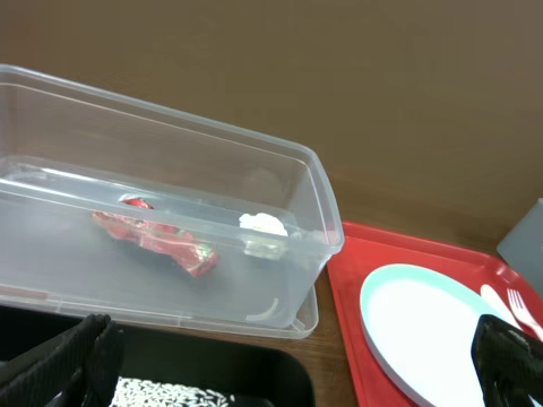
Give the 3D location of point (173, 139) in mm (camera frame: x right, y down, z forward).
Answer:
(-100, -66, 388)

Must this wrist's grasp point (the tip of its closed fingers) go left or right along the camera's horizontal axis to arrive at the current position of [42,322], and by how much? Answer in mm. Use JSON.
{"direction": "left", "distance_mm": 139}

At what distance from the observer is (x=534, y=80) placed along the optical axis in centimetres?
55.7

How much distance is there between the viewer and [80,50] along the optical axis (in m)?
0.528

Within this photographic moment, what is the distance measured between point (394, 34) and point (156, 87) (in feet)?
1.173

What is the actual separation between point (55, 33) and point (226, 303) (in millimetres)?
464

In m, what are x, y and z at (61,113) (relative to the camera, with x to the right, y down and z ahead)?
(-0.203, -0.087, 0.370)

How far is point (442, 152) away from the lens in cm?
61.7

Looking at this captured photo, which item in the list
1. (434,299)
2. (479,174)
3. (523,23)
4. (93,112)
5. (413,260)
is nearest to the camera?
(93,112)

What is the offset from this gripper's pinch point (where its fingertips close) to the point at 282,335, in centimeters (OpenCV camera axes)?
(0.3, 7.5, 20.9)

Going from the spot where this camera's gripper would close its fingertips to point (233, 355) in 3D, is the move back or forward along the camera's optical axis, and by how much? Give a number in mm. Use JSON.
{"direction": "forward", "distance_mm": 147}

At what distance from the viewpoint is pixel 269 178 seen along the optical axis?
1.355 feet

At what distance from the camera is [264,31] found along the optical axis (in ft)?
1.695

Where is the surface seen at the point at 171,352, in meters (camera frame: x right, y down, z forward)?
(-0.063, 0.095, 0.237)

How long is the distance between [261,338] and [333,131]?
0.389 m

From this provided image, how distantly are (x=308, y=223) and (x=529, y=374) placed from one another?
285 mm

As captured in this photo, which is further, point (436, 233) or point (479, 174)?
point (479, 174)

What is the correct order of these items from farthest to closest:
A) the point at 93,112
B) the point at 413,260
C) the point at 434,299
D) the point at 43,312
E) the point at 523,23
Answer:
the point at 523,23 → the point at 413,260 → the point at 434,299 → the point at 93,112 → the point at 43,312

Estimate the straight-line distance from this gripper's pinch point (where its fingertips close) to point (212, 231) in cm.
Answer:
14.8

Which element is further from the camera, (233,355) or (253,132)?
(253,132)

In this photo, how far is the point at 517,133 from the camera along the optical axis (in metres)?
0.603

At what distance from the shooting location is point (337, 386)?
281 millimetres

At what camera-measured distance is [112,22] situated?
51.0 centimetres

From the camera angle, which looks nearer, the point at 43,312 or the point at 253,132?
the point at 43,312

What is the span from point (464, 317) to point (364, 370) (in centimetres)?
16.1

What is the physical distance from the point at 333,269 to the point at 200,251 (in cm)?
19.5

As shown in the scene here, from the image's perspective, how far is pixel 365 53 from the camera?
21.02 inches
